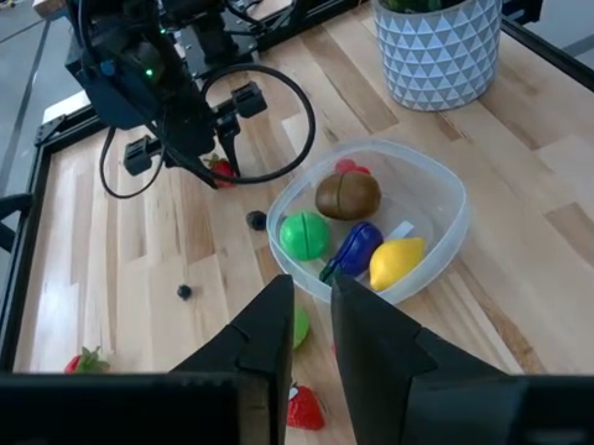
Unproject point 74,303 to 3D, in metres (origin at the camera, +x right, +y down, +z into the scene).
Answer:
(-0.275, 0.100, 0.482)

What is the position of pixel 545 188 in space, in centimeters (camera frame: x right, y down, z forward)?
(23.4, -3.2, 38.6)

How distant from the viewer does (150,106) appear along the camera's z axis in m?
0.368

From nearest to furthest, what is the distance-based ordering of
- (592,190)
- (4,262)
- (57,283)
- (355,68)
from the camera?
1. (592,190)
2. (57,283)
3. (355,68)
4. (4,262)

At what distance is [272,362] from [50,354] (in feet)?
1.626

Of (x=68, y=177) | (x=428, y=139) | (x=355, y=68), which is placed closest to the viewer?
(x=428, y=139)

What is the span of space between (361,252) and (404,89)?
0.767ft

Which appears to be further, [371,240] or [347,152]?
[347,152]

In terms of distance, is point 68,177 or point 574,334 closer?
point 574,334

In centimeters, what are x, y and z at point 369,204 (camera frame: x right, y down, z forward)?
(7.0, -1.7, 39.3)

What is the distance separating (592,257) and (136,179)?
1.812 ft

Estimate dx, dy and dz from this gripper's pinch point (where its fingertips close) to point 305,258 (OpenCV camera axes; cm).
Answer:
(0.1, 1.4, 27.1)

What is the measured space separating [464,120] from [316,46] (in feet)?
0.973

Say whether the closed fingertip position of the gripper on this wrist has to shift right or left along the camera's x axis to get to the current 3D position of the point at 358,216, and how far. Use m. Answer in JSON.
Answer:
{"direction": "right", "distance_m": 0.054}

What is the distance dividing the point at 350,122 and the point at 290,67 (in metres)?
0.185

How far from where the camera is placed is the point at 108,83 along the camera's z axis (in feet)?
1.129

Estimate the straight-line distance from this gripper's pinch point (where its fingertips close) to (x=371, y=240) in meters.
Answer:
0.261

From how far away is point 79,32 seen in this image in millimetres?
321

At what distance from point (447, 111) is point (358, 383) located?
46.2cm

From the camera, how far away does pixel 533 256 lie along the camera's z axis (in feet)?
1.152

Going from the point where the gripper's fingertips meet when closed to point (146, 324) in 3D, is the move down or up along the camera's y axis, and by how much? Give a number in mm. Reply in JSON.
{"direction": "down", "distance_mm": 92}

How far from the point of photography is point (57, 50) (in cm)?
347.1

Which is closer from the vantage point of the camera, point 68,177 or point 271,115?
point 271,115

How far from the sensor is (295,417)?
1.021ft

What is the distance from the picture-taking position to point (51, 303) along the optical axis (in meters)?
0.495

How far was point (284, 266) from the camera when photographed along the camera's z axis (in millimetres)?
395

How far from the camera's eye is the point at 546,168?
397 millimetres
